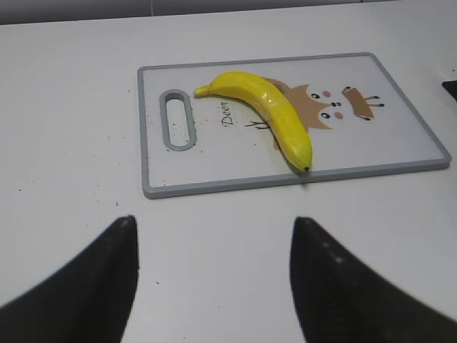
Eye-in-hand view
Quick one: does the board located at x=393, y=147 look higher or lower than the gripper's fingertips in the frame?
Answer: higher
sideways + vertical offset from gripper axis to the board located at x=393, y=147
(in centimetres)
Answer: right by 21.8 / down by 10.0
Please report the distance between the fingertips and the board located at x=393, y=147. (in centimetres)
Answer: 40.6
